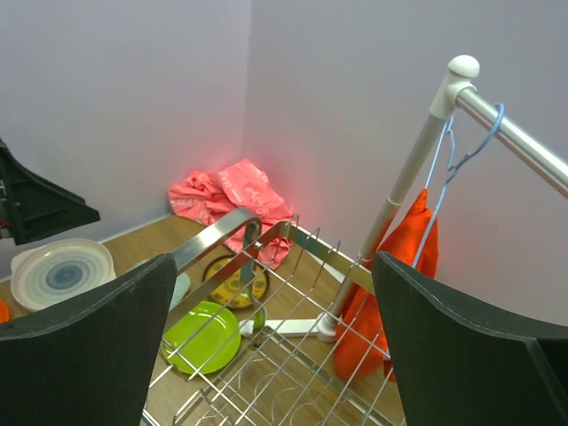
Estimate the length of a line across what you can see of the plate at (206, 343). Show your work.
Physical size ~ 14.3 cm
Edge pixels: (177, 367), (231, 313)
Size in pixels = sqrt((231 - 177)**2 + (367 - 313)**2) = 76 px
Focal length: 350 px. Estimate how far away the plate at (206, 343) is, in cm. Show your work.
Distance = focal length * physical size / size in pixels = 350 * 14.3 / 76 = 65.9 cm
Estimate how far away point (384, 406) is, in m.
0.642
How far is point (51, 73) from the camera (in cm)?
59.1
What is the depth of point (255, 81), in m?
0.870
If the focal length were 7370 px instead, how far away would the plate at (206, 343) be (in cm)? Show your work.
Distance = focal length * physical size / size in pixels = 7370 * 14.3 / 76 = 1386.7 cm
